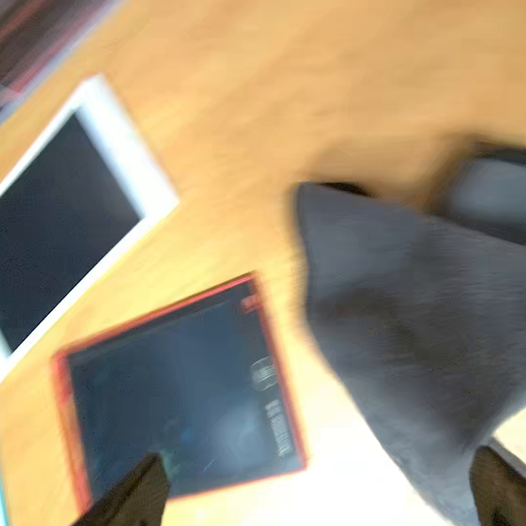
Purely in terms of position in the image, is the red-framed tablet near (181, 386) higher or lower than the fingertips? In the image, the red-framed tablet near (181, 386) appears higher than the fingertips.
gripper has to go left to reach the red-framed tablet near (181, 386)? yes
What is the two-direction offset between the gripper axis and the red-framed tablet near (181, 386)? It's 0.104 meters left and 0.105 meters down.
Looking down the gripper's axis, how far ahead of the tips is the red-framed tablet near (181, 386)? The red-framed tablet near (181, 386) is 0.143 meters ahead.
